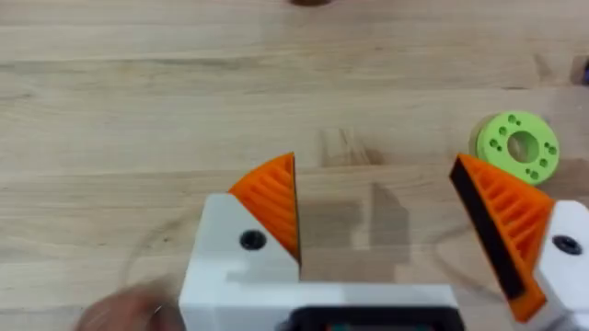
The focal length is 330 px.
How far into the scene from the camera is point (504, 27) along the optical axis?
305mm
